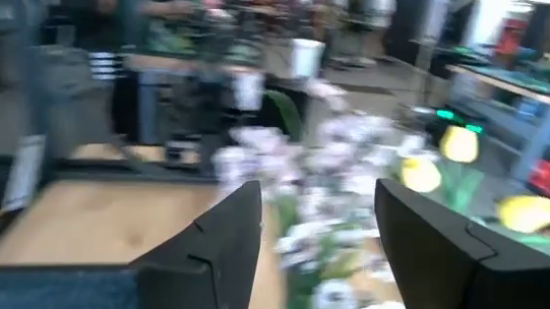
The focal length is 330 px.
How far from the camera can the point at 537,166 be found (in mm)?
3120

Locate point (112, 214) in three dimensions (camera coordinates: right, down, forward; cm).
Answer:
(-33.0, 12.2, 67.9)

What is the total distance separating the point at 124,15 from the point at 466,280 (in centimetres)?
251.4

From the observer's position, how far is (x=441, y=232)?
6.9cm

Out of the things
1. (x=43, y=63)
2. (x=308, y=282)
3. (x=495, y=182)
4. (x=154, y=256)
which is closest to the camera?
(x=154, y=256)

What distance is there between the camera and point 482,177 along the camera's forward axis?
3.211 meters

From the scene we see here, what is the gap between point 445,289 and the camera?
0.068m

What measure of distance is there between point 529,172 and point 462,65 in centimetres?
126.1

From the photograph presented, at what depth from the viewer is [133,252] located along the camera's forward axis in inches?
23.44

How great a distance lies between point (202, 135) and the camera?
502 millimetres

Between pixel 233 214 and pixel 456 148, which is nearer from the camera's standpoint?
pixel 233 214

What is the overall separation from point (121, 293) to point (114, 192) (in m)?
0.792

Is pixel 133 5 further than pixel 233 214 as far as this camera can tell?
Yes

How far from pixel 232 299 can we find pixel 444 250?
47mm

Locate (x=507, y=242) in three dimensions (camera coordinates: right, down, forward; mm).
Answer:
(46, 17, 65)

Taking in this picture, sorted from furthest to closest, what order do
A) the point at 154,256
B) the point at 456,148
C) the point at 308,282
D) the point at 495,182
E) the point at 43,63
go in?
the point at 495,182 → the point at 43,63 → the point at 456,148 → the point at 308,282 → the point at 154,256

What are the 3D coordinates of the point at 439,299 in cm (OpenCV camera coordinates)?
(3.5, 3.1, 7.0)

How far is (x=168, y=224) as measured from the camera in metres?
0.676

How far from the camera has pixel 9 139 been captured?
2.529 m

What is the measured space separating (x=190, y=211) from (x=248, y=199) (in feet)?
2.190

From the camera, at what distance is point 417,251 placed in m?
0.078

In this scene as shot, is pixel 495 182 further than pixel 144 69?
Yes

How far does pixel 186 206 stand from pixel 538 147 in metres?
3.593
